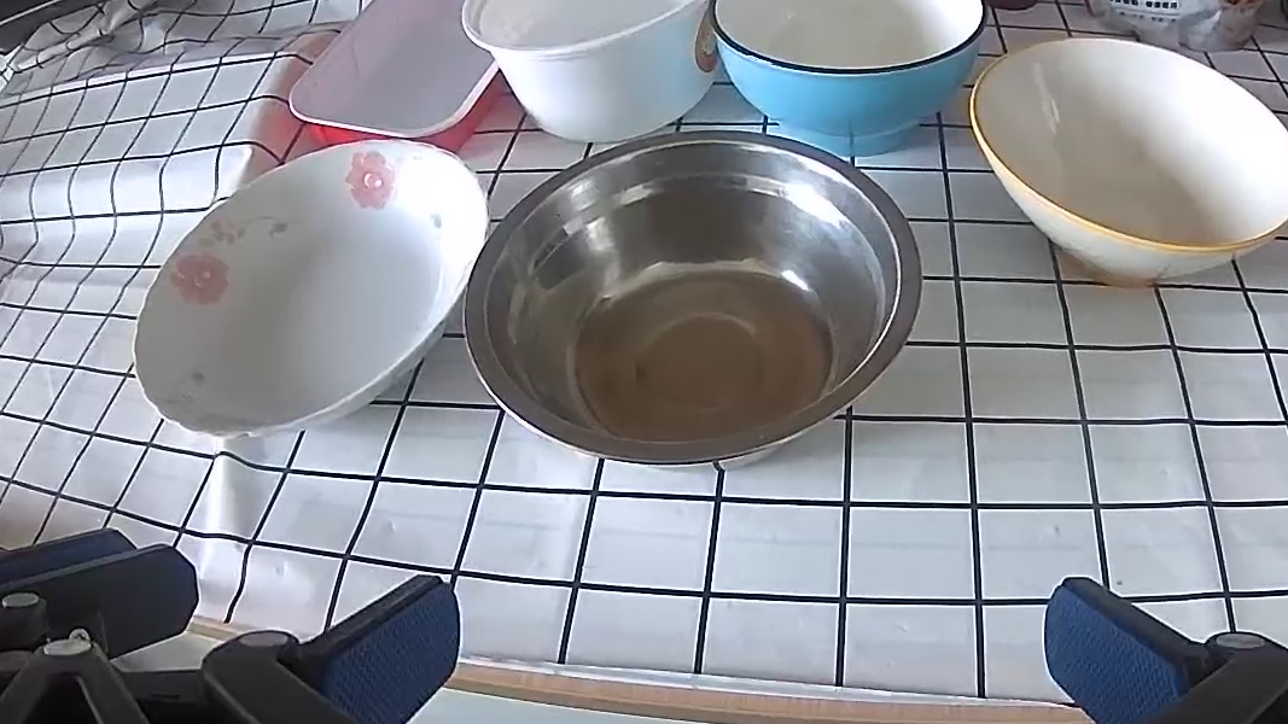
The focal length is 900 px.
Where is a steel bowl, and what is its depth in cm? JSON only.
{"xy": [686, 299], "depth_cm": 39.8}
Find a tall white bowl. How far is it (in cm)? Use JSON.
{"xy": [571, 5], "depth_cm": 50.9}
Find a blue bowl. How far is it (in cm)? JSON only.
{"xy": [846, 31], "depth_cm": 47.5}
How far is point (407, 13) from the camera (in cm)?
54.3
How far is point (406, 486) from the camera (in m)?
0.350
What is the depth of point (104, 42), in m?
0.605
